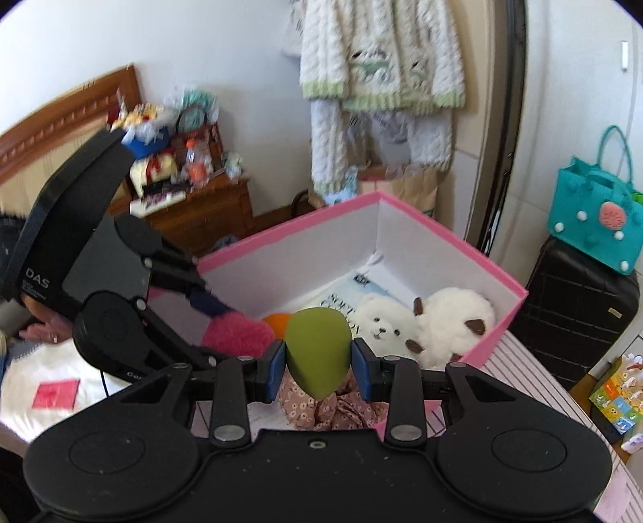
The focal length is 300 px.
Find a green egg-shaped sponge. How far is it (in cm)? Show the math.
Position in the image: (318, 336)
Edges: (318, 307), (318, 400)
Size in pixels = 400 − 307 = 93 px
Actual size ≈ 4.6 cm
Distance from the camera = focal length × actual size ÷ size in pixels = 300 × 4.6 ÷ 93 = 14.8 cm
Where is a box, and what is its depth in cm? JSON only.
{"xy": [280, 267], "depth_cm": 32.2}
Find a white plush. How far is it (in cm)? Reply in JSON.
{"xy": [445, 334], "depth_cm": 23.3}
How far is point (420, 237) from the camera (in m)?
0.303
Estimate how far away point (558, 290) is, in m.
0.622
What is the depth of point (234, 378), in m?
0.087
